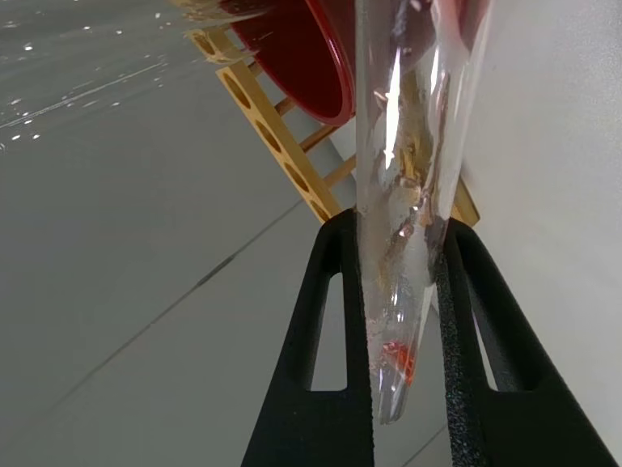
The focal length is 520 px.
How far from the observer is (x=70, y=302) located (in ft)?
1.690

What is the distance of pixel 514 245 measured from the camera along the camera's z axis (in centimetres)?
34.9

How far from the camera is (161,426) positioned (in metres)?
0.578

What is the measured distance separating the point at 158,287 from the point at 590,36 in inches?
18.00

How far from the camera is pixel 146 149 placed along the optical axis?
50.3 cm

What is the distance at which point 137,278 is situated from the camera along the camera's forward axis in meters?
0.532

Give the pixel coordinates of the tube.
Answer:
(407, 164)

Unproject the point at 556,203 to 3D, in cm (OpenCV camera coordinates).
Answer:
(13.4, -1.6, 27.3)

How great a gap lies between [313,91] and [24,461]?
1.745ft

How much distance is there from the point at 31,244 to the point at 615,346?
1.591 feet

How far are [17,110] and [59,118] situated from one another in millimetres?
31

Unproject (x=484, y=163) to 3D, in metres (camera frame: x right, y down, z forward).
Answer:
(0.106, -0.043, 0.310)

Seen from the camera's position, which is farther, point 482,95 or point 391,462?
point 391,462

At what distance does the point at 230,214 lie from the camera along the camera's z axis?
1.797ft

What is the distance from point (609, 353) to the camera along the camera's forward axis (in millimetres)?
333

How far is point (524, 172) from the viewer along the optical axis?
0.280 m

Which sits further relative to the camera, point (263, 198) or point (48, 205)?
point (263, 198)

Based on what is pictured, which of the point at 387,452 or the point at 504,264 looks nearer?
the point at 504,264
